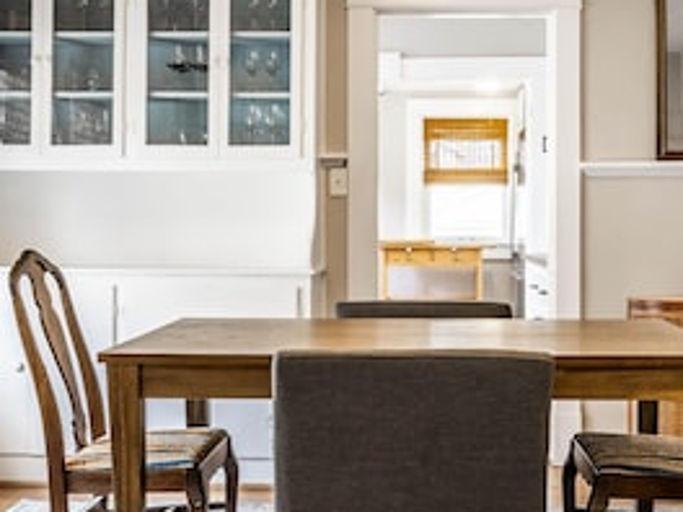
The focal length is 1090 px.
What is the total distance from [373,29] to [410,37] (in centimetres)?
269

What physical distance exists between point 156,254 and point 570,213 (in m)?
1.75

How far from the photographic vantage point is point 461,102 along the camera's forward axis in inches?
334

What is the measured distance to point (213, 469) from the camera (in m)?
2.75

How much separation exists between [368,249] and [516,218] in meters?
3.82

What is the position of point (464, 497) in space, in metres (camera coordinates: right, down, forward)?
(0.23, 0.46, 2.06)

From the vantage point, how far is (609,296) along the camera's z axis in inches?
181

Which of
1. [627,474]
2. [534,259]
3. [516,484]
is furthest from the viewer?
[534,259]

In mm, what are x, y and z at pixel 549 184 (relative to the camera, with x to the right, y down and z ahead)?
(902, -308, 4663)

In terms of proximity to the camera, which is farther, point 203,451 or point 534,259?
point 534,259

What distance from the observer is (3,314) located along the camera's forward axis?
428 cm

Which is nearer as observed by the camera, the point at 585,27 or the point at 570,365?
the point at 570,365

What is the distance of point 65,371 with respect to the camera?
279cm

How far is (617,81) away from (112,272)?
221 centimetres

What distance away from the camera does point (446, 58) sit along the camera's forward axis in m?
7.83

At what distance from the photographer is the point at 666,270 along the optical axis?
4.57m

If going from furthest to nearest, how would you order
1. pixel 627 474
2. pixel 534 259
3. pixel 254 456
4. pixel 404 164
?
1. pixel 404 164
2. pixel 534 259
3. pixel 254 456
4. pixel 627 474

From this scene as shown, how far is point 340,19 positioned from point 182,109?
2.58 feet

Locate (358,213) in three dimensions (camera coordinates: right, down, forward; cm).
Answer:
(7, -18, 460)

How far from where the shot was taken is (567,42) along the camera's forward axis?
4.54 metres

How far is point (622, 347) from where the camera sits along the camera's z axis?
8.20 ft

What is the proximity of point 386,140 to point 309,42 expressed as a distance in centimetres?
436

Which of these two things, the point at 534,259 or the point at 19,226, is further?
the point at 534,259
